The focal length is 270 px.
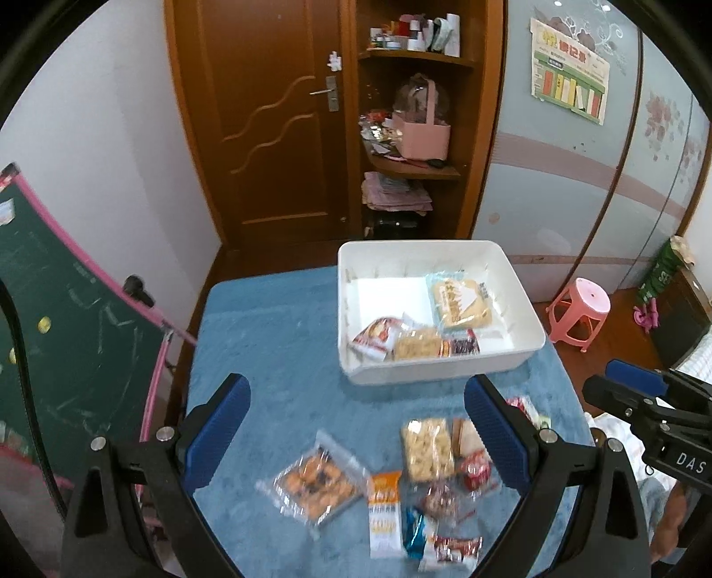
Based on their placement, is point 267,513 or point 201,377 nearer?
point 267,513

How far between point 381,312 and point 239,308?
0.277 meters

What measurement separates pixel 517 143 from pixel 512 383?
764 millimetres

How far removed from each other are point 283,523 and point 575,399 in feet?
1.684

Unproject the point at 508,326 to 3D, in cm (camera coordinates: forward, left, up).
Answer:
(44.6, -28.4, -4.6)

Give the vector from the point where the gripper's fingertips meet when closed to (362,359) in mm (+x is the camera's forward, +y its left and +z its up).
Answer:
(274, -12, -51)

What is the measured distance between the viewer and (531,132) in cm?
63.3

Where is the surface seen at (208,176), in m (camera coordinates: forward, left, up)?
(1.288, 0.836, 0.717)

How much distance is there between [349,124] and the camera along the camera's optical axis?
3.773 feet

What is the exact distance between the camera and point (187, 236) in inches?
47.18

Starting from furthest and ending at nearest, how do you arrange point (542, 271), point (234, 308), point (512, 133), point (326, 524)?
point (542, 271)
point (512, 133)
point (234, 308)
point (326, 524)

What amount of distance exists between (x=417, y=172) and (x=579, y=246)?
37.67 inches

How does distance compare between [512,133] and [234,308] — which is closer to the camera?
[234,308]

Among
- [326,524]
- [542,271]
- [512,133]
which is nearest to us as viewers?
[326,524]

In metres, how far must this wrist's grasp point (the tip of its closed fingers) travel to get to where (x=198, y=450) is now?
0.082

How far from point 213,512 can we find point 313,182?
4.914 feet

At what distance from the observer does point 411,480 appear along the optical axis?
294mm

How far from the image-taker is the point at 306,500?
0.880ft

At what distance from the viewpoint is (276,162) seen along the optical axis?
130.0cm

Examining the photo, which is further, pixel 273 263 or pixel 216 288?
pixel 273 263

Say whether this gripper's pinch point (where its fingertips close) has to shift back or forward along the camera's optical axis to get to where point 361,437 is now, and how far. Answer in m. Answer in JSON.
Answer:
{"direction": "forward", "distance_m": 0.222}

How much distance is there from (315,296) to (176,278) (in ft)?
3.218

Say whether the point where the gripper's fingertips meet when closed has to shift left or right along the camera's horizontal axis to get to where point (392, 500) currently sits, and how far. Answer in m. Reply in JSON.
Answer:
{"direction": "right", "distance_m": 0.046}

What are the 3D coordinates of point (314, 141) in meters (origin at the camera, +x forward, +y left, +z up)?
(1.229, 0.203, 0.825)

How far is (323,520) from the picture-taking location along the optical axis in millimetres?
273

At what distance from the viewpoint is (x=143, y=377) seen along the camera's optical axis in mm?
513

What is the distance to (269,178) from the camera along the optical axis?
136.5 centimetres
